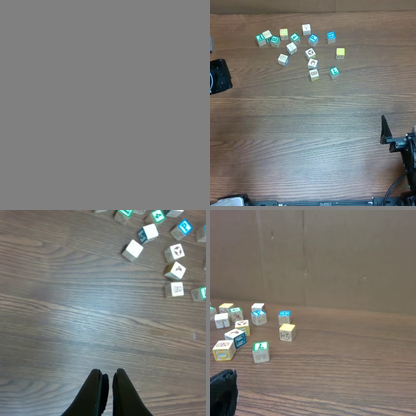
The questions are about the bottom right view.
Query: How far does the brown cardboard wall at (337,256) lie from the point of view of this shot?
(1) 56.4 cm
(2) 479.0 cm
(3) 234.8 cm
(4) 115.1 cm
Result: (1) 56.4 cm
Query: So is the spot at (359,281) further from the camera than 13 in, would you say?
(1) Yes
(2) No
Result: (1) Yes
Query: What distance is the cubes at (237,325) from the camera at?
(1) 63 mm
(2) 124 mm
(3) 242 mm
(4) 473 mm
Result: (4) 473 mm
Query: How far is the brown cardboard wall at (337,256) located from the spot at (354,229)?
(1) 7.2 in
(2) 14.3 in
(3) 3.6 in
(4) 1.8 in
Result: (3) 3.6 in
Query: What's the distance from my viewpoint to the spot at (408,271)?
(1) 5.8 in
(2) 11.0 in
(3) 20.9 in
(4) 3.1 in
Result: (3) 20.9 in
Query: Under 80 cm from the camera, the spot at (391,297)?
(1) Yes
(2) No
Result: (1) Yes
